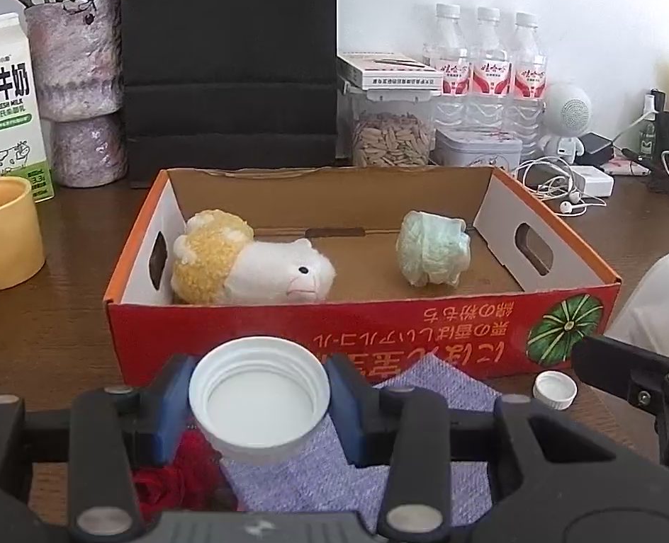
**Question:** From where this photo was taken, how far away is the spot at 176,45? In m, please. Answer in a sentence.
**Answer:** In camera coordinates, the spot at 176,45 has a depth of 0.548m.

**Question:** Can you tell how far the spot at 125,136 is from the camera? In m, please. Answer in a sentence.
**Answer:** Relative to the camera, the spot at 125,136 sits at a depth of 0.625m.

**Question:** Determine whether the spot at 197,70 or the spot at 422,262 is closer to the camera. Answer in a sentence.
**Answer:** Of the spot at 197,70 and the spot at 422,262, the camera is closer to the spot at 422,262.

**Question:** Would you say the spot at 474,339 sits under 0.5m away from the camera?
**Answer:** Yes.

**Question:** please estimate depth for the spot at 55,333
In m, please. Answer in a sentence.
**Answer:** From where the picture was taken, the spot at 55,333 is about 0.358m away.

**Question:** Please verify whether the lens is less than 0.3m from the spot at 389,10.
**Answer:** No.

